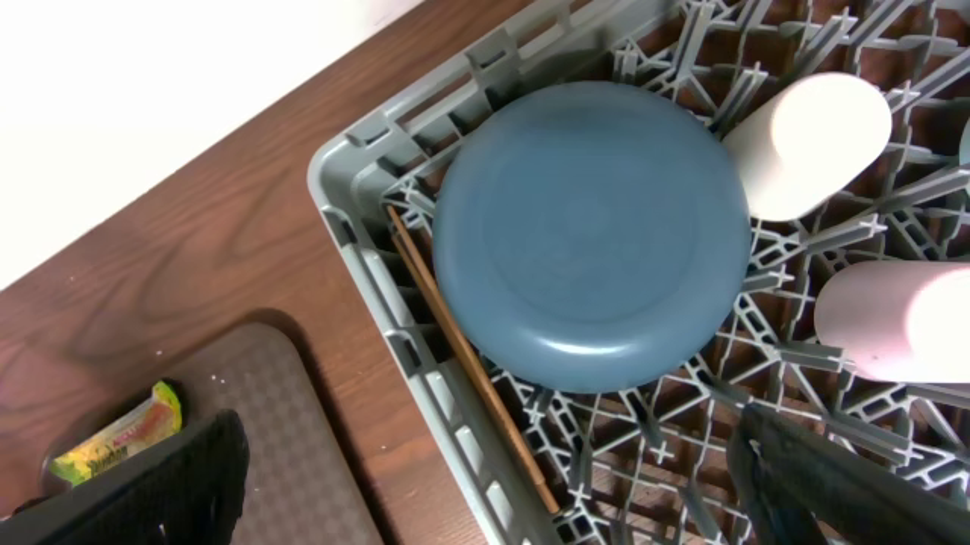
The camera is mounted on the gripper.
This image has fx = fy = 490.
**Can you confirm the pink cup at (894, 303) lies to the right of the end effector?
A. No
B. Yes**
B

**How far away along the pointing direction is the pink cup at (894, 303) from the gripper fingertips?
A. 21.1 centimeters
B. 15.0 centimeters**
B

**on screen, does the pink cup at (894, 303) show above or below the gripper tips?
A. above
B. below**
A

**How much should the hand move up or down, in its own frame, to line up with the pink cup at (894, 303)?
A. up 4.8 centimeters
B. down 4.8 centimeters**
B

